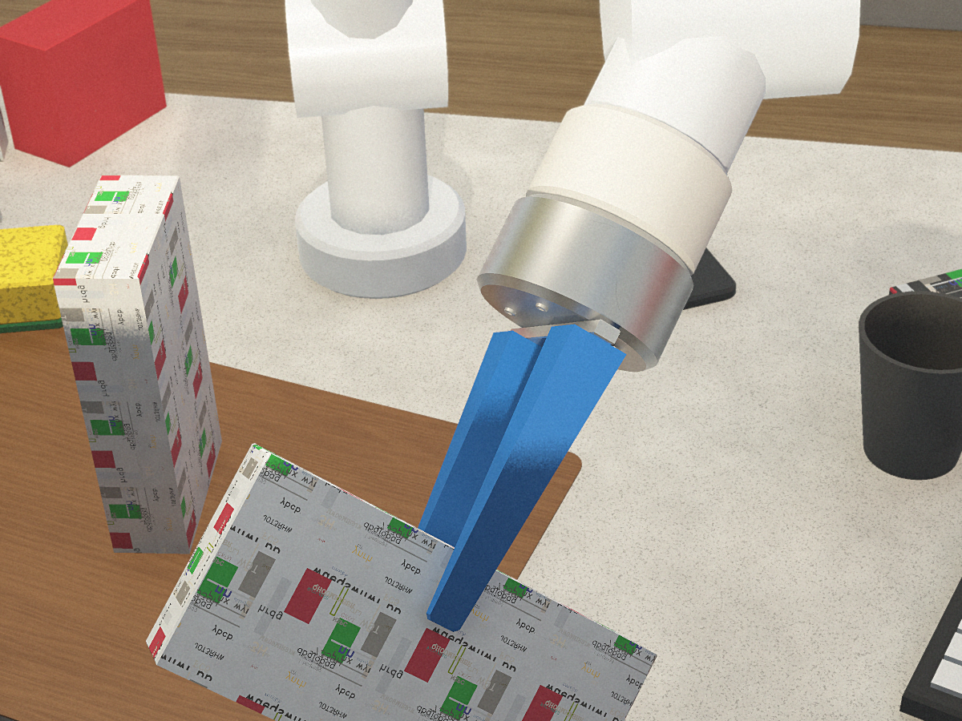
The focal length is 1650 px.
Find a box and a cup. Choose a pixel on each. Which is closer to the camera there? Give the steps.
Box: at (357, 626), depth ≈ 59.7 cm
Cup: at (908, 396), depth ≈ 83.4 cm
Depths: 59.7 < 83.4
Closer: box
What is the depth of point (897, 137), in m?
3.048
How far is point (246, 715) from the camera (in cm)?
75.6
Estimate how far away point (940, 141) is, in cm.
303.2
